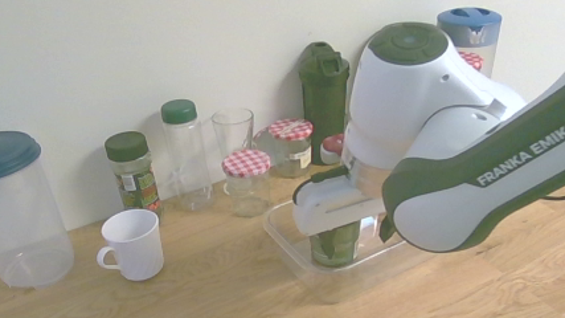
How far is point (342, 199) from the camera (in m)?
0.610
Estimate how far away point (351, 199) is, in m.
0.622
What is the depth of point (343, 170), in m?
0.591
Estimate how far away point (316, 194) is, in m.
0.594
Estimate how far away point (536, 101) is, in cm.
35.8
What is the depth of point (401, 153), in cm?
53.6
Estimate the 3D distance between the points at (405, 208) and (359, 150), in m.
0.127
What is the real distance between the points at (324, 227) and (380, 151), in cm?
14.3
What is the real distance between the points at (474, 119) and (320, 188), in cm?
19.3
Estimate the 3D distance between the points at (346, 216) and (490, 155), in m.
0.277
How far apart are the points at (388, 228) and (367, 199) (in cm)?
11.4
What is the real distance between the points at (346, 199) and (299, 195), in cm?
5.7
